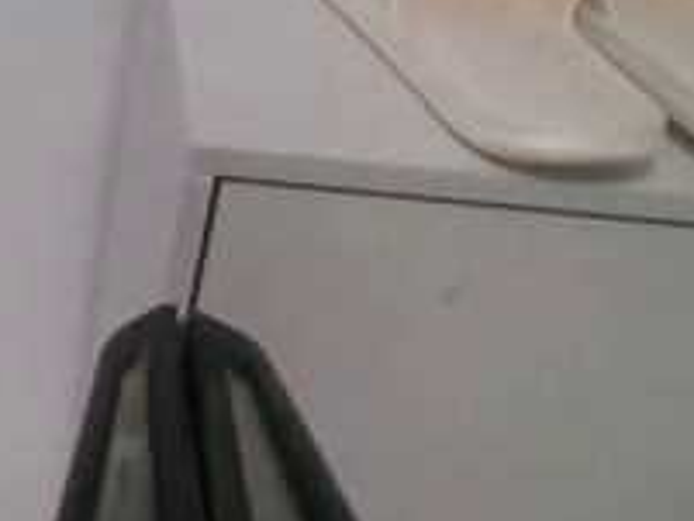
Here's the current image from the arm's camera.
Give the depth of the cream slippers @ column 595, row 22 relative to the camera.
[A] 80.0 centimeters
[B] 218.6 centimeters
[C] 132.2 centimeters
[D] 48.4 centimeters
[D] 48.4 centimeters

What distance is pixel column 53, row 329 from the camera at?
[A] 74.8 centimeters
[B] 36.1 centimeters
[A] 74.8 centimeters

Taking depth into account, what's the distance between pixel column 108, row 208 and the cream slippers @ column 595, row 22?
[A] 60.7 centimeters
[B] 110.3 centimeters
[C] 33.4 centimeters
[C] 33.4 centimeters

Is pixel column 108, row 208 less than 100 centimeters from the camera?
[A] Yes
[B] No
[A] Yes

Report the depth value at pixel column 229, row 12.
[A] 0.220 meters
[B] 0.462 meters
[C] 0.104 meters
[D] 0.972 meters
[B] 0.462 meters

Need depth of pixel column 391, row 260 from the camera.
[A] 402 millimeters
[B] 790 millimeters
[A] 402 millimeters

